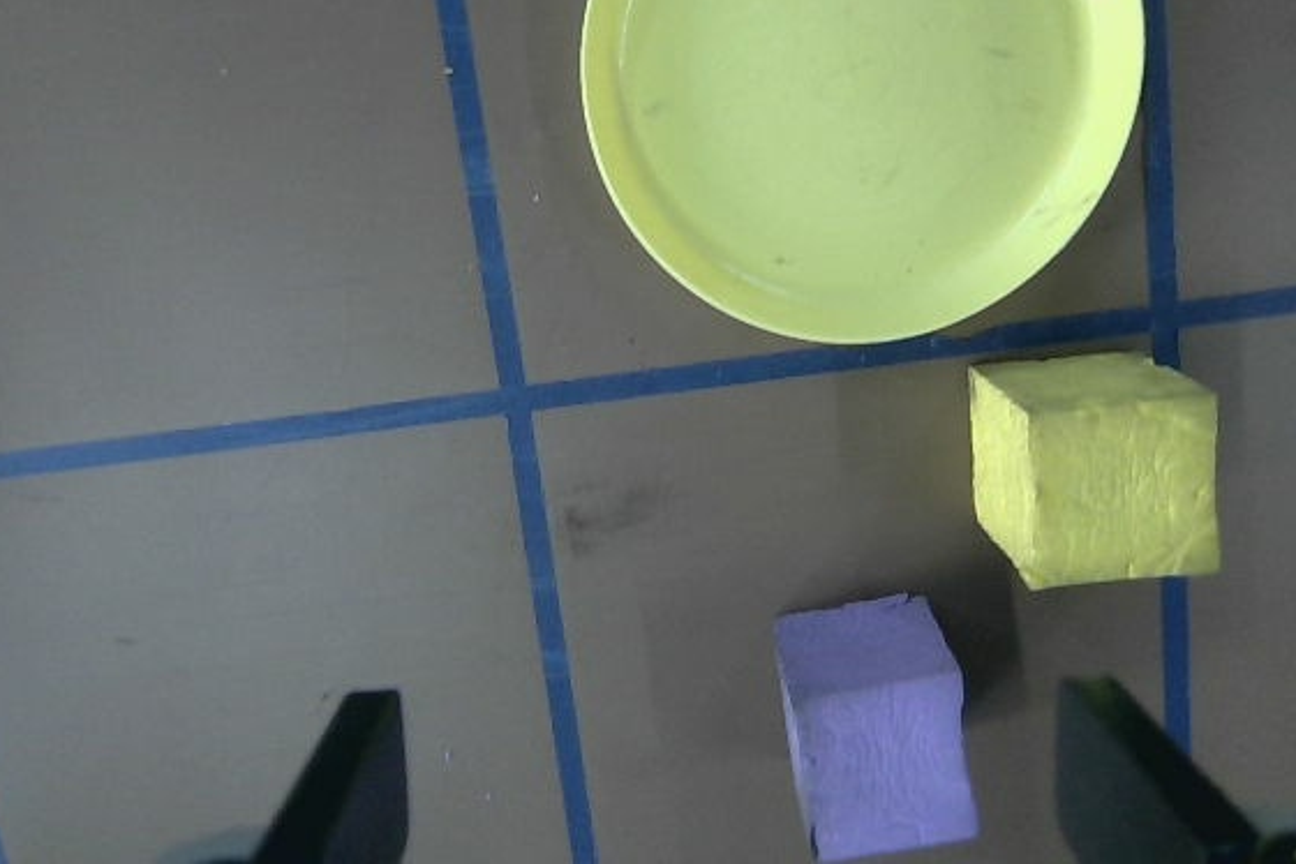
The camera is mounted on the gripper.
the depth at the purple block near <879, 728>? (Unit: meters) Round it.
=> ~0.35m
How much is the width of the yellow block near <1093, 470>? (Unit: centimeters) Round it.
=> ~8cm
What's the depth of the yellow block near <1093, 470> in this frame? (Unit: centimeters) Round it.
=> ~33cm
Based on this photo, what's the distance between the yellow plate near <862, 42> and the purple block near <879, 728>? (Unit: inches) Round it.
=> ~9in
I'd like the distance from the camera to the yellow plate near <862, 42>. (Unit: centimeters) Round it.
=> ~37cm
